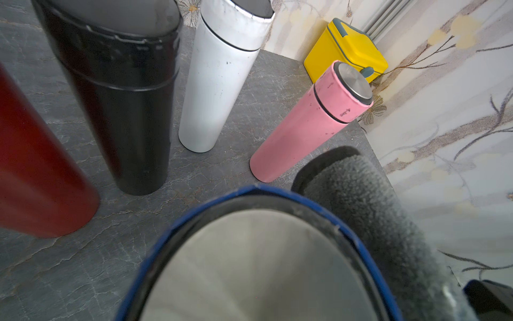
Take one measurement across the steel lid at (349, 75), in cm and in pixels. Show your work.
Actual size ≈ 5.5 cm
Edge pixels: (336, 62), (372, 100)
Size in the image = √((372 - 336)² + (100 - 62)²) = 52 px
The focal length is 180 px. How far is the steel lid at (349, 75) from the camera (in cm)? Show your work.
Distance = focal length · actual size / size in the image = 180 · 5.5 / 52 = 19.0 cm
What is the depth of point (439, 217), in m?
0.544
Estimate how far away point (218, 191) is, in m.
0.297
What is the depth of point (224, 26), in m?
0.150
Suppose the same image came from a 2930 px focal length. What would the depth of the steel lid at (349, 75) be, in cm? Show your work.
Distance = focal length · actual size / size in the image = 2930 · 5.5 / 52 = 309.9 cm
